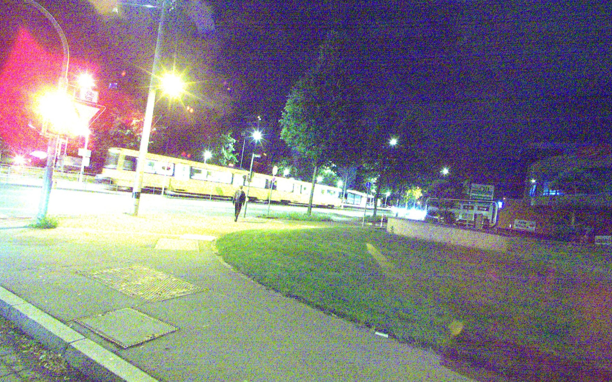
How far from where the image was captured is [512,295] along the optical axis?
4946 mm

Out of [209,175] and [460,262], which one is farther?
[209,175]

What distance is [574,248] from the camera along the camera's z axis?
33.2ft

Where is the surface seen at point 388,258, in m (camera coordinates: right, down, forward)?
(1.57, 1.24, 6.29)

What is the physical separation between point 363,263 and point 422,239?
2.24 meters

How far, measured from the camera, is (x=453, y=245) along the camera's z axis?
759 centimetres

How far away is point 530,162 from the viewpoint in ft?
185

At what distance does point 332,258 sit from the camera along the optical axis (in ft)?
20.8

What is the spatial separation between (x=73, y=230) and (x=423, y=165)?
4080cm

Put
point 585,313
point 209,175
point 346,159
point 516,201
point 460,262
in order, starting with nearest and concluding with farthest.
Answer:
point 585,313 → point 460,262 → point 346,159 → point 209,175 → point 516,201

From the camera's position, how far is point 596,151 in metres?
41.5

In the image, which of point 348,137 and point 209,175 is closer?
point 348,137

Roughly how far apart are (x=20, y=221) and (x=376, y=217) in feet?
98.3

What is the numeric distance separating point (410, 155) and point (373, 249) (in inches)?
1282

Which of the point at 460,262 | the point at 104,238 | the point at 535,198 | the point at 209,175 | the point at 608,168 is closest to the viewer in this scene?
the point at 460,262

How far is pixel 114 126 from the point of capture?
44.7 metres

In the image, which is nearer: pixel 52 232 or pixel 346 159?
pixel 52 232

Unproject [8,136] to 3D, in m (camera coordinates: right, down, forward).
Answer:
(-41.79, -7.38, 46.45)

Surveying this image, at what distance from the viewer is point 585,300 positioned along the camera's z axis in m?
4.94

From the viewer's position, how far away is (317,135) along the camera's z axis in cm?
2297

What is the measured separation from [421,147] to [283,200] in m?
19.1

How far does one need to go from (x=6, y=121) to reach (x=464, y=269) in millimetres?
54451

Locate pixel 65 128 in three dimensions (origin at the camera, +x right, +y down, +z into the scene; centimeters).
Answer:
(-616, -153, 846)
